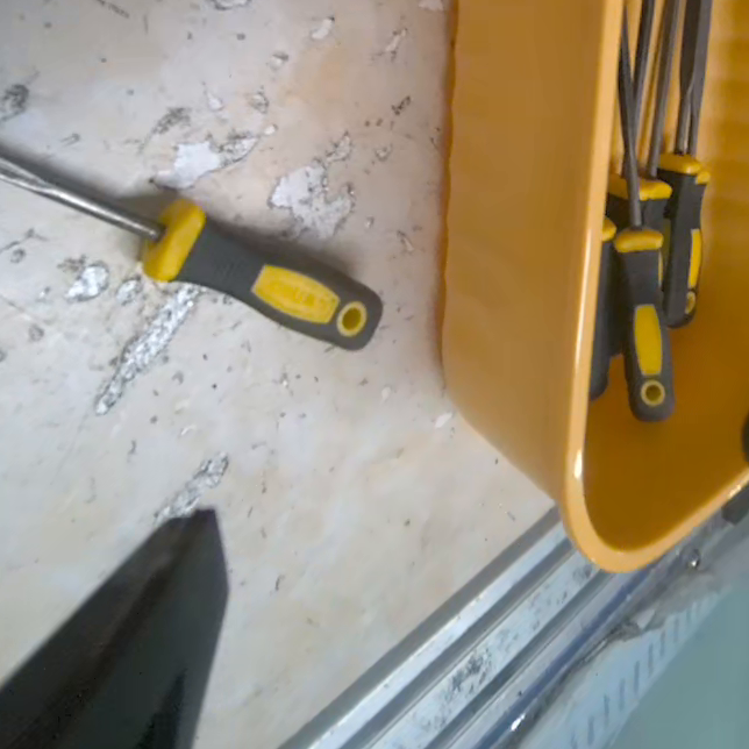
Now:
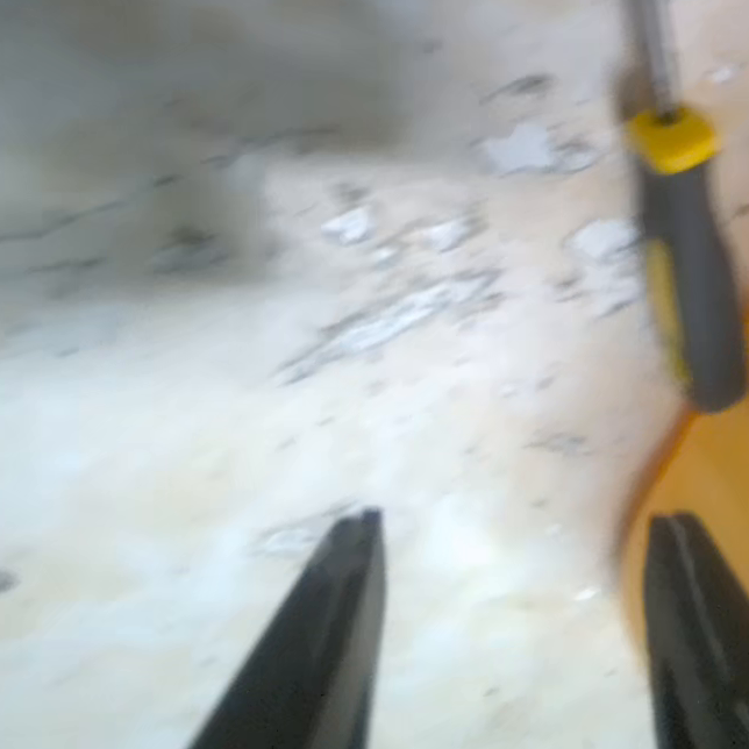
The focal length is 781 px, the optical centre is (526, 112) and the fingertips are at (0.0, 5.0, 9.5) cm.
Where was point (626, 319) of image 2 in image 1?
[351, 228]
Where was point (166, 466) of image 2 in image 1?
[47, 512]
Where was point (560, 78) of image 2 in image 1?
[192, 102]
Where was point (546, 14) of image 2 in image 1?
[152, 68]
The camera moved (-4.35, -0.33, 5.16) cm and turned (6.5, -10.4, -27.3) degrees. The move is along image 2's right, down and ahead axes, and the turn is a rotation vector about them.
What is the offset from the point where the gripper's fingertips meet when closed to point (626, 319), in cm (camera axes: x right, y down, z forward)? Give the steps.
Same point in image 1: (351, 228)
Lens distortion: small
Without the rotation = (351, 228) rotated by (-6.5, 10.4, 27.3) degrees = (435, 252)
Shift in x = 435 - 626 = -191 px
Pixels from centre = 435 - 526 = -91 px
Depth = (focal length * move right - pixels from centre * move ahead) / shift = (781 * (-4.35) - (-91) * 5.16) / (-191) = (-3397.35 - (-469.56)) / (-191) = -2927.79 / (-191) = 15.3 cm
Right of the camera ≈ 2.0 cm
Down from the camera ≈ 3.8 cm
Offset = (right, down, depth) - fingertips = (2.0, 3.8, 15.3) - (0.0, 5.0, 9.5) = (2.0, -1.2, 5.8) cm
Between the fingers? no
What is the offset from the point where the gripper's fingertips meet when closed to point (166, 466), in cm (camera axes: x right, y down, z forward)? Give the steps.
Same point in image 1: (47, 512)
Lens distortion: small, but non-square pixels can throw off triangulation
Estimated depth ≈ 12.5 cm
Right of the camera ≈ -5.7 cm
Down from the camera ≈ 5.3 cm
Offset = (right, down, depth) - fingertips = (-5.7, 5.3, 12.5) - (0.0, 5.0, 9.5) = (-5.7, 0.3, 3.0) cm
Between the fingers? no
